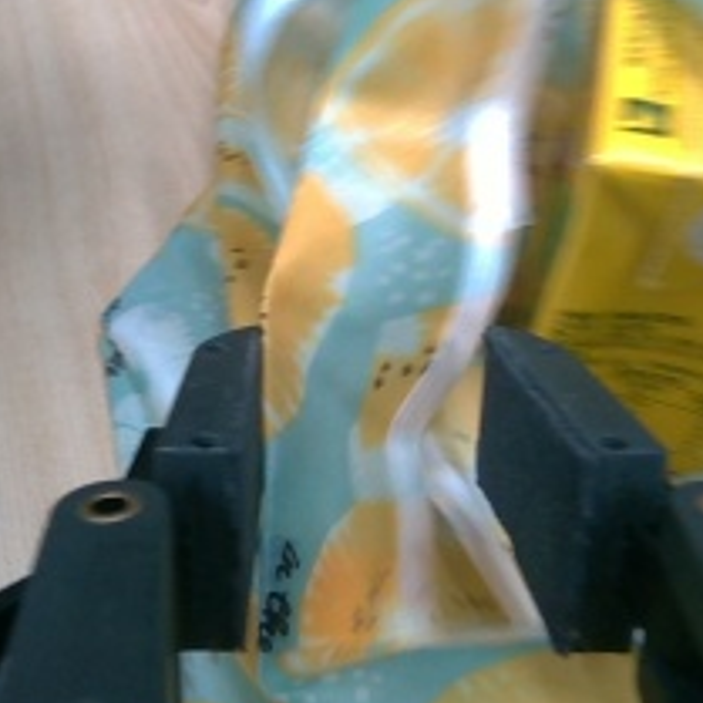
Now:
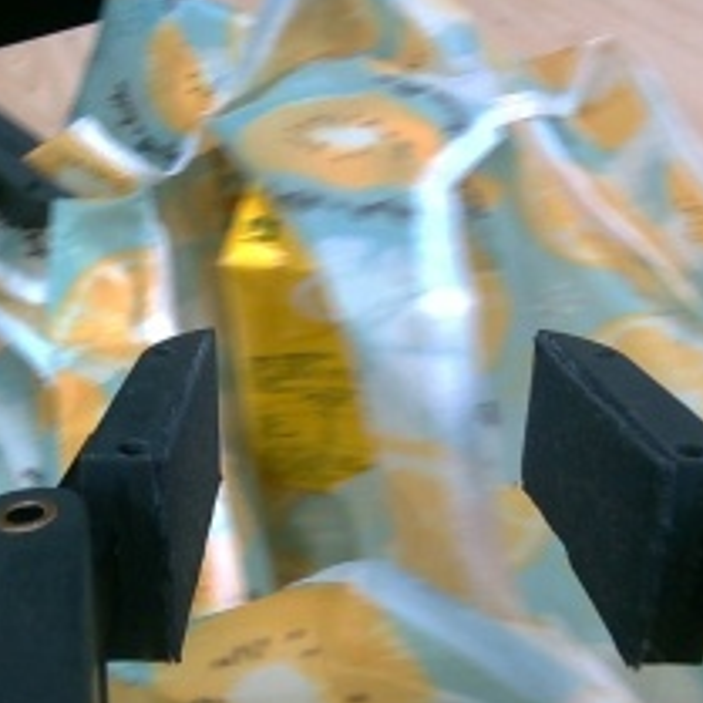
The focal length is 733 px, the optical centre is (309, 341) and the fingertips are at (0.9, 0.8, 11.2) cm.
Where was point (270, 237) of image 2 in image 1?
[662, 130]
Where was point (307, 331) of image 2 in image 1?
[682, 283]
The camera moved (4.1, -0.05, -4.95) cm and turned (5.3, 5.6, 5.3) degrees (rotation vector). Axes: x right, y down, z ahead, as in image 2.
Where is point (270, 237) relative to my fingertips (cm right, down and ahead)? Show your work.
Same point in image 1: (662, 130)
Lens distortion: small
With the camera's turn undone = (662, 130) rotated by (-5.3, -5.6, -5.3) degrees = (554, 182)
Shift in x = 554 − 270 = 284 px
Pixels from centre = 554 − 309 = 245 px
Depth = (focal length × move right − pixels from centre × move ahead) ÷ shift = (733 × 4.1 − 245 × (-4.95)) ÷ 284 = (3005.3 − (-1212.75)) ÷ 284 = 4218.05 ÷ 284 = 14.9 cm
Right of the camera = (x − centre x) × depth ÷ focal length = (270 − 309) × 14.9 ÷ 733 = -0.8 cm
Down from the camera = (y − centre y) × depth ÷ focal length = (237 − 341) × 14.9 ÷ 733 = -2.1 cm
Offset = (right, down, depth) − fingertips = (-0.8, -2.1, 14.9) − (0.9, 0.8, 11.2) = (-1.7, -2.9, 3.7) cm
Between the fingers? no
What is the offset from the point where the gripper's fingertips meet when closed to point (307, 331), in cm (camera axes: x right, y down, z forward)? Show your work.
Same point in image 1: (682, 283)
Lens distortion: small
With the camera's turn undone = (682, 283) rotated by (-5.3, -5.6, -5.3) degrees = (591, 323)
Shift in x = 591 − 307 = 284 px
Pixels from centre = 591 − 309 = 282 px
Depth = (focal length × move right − pixels from centre × move ahead) ÷ shift = (733 × 4.1 − 282 × (-4.95)) ÷ 284 = (3005.3 − (-1395.9)) ÷ 284 = 4401.2 ÷ 284 = 15.5 cm
Right of the camera = (x − centre x) × depth ÷ focal length = (307 − 309) × 15.5 ÷ 733 = 0.0 cm
Down from the camera = (y − centre y) × depth ÷ focal length = (331 − 341) × 15.5 ÷ 733 = -0.2 cm
Offset = (right, down, depth) − fingertips = (0.0, -0.2, 15.5) − (0.9, 0.8, 11.2) = (-0.9, -1.0, 4.3) cm
Between the fingers? no
